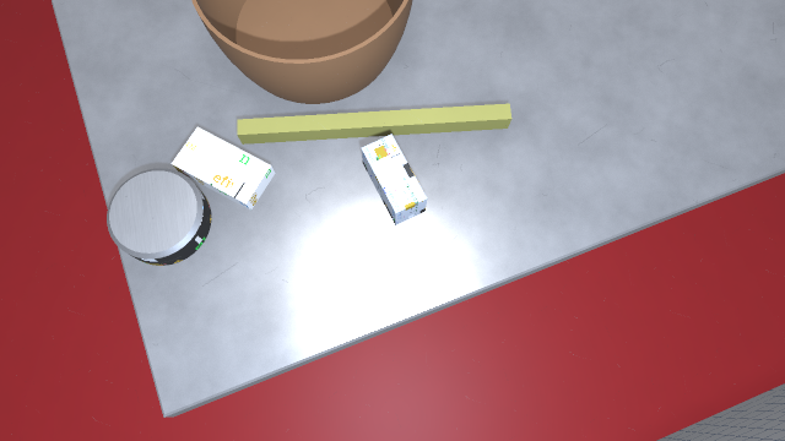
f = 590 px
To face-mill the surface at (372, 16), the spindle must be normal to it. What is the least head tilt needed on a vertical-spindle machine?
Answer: 0 deg.
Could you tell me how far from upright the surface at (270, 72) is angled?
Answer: 4 deg.
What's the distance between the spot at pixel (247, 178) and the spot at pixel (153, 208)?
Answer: 9 centimeters.
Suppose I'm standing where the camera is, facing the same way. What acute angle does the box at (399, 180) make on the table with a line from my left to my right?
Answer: 63 deg.
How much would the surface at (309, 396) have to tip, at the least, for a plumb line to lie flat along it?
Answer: 90 deg.
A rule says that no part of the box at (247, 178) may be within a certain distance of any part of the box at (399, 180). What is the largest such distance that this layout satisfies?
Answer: 8 centimeters.
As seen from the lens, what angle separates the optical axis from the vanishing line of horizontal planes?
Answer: 73 deg.
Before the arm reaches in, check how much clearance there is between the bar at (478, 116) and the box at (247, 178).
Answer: 1 centimeter.
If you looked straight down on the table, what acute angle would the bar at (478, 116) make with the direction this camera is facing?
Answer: 85 deg.
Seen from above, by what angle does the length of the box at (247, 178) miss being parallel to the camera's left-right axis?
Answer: 29 deg.
